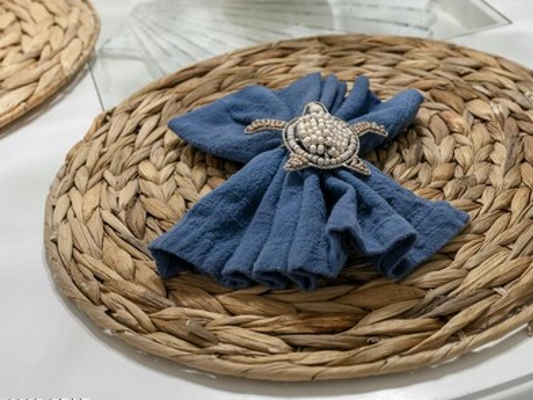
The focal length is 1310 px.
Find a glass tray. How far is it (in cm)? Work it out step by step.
Pixel: (212, 22)
Endpoints: (102, 18), (501, 14)
Apparent size = √((501 - 102)² + (18 - 14)²) = 399 px
Real size ≈ 35.3 cm
Depth = focal length · real size / apparent size = 1310 · 35.3 / 399 = 115.9 cm
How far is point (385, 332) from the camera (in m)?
0.77
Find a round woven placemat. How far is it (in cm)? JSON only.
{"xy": [362, 312], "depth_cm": 78.5}
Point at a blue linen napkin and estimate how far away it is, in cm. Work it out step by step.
Pixel: (300, 201)
Endpoints: (151, 244), (463, 212)
Apparent size = √((463 - 151)² + (244 - 212)²) = 314 px
Real size ≈ 19.7 cm
Depth = focal length · real size / apparent size = 1310 · 19.7 / 314 = 82.2 cm
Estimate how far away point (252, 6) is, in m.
1.16
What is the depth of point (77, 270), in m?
0.81
